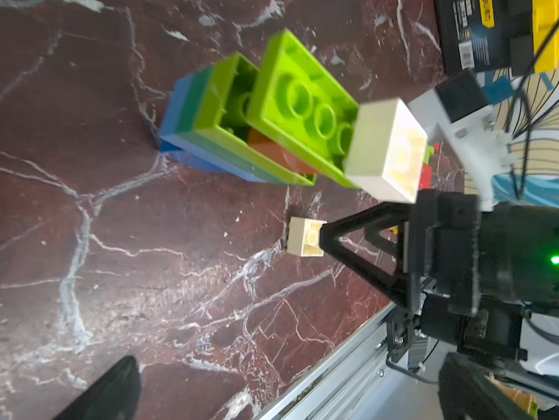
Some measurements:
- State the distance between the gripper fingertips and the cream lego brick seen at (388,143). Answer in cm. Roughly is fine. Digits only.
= 8
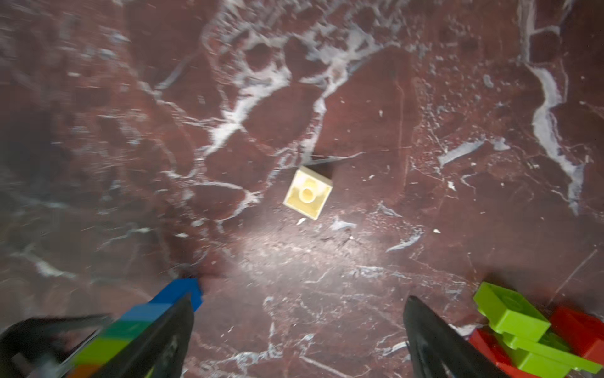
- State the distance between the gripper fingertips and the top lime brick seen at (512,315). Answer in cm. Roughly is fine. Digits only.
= 19
